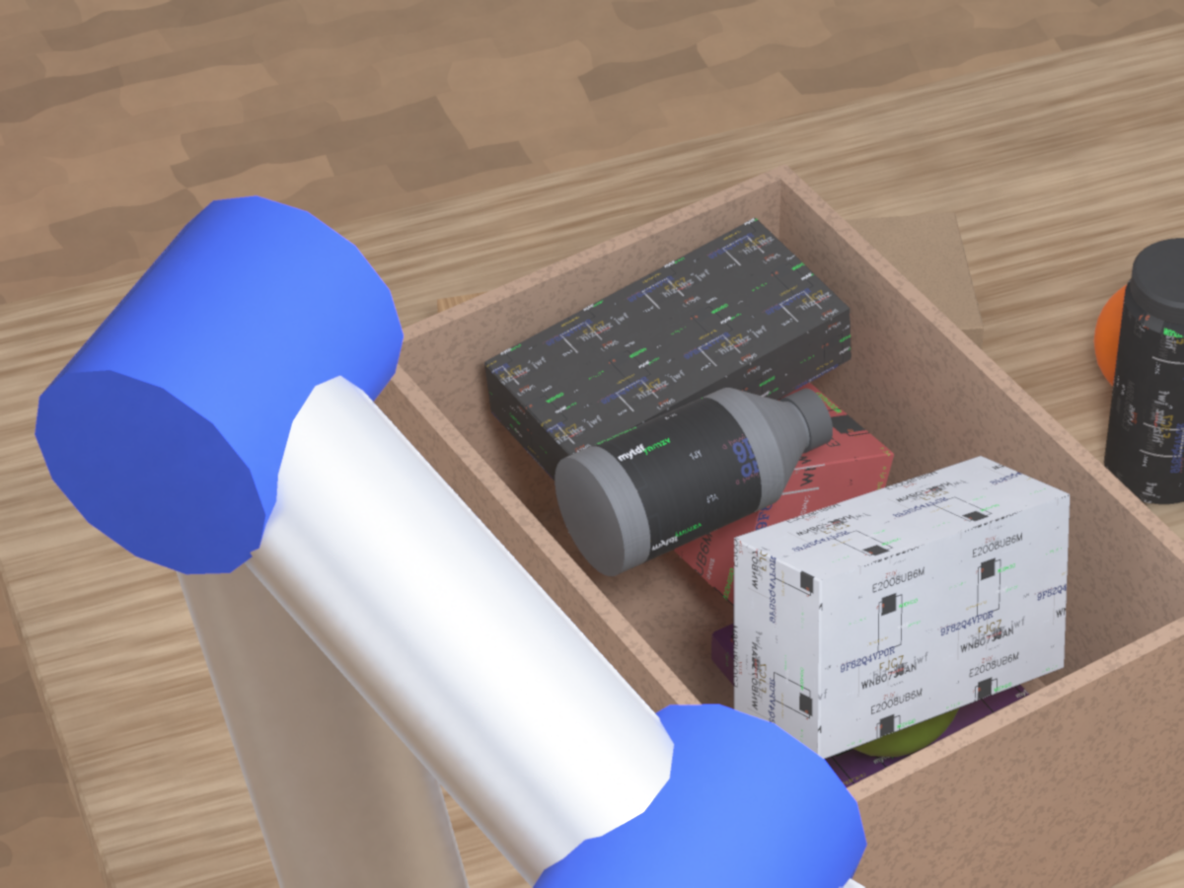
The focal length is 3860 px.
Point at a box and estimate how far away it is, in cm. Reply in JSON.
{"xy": [901, 604], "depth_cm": 179.2}
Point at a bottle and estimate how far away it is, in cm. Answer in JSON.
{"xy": [685, 474], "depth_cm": 187.6}
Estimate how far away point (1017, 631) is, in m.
1.85
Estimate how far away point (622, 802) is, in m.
1.30
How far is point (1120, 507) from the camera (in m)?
1.87
